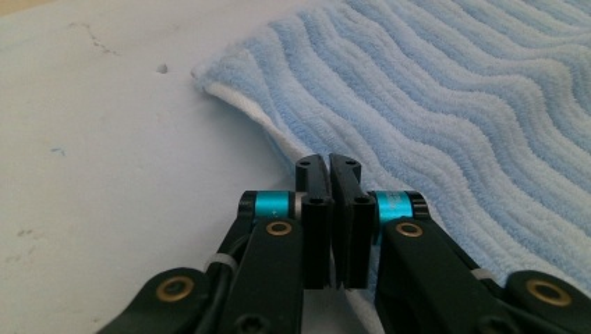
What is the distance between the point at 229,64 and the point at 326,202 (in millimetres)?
99

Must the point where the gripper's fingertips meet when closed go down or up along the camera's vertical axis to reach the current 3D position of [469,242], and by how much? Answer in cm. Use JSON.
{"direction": "down", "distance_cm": 1.9}

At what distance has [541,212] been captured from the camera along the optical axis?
0.112m

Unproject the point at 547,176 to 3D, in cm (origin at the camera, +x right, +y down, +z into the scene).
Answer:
(10.1, 0.4, 12.0)

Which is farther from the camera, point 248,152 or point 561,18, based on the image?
point 561,18

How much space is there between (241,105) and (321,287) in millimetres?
86

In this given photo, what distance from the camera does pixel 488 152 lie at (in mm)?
126

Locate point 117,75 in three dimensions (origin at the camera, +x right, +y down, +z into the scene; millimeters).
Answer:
(-88, -45, 148)

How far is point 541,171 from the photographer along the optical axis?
0.121 m

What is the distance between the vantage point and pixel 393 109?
0.453 feet

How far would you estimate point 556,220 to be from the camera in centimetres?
11.1

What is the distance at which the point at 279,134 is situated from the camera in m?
0.119

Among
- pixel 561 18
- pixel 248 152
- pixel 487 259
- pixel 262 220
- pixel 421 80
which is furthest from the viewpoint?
pixel 561 18

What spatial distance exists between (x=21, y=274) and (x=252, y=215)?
0.085 m

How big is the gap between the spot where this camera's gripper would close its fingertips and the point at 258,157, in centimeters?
2.8

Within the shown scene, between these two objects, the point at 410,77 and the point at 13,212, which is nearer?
the point at 13,212

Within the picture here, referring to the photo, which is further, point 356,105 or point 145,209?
point 356,105

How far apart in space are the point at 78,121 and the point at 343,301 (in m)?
0.134

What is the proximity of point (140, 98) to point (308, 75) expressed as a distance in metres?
0.081

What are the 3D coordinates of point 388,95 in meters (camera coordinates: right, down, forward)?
(0.044, -0.034, 0.143)

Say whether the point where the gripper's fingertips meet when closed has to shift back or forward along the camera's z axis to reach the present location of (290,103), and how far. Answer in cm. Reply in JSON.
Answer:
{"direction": "forward", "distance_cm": 2.6}

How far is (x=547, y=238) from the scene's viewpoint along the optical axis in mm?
107

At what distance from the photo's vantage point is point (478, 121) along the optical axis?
135 mm

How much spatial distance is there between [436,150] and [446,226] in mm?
33

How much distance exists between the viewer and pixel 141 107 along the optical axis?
5.43 inches

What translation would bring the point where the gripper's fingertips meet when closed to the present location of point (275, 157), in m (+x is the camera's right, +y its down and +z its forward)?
(-0.017, -0.011, 0.003)

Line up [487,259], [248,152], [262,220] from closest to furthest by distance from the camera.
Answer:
[262,220] < [487,259] < [248,152]
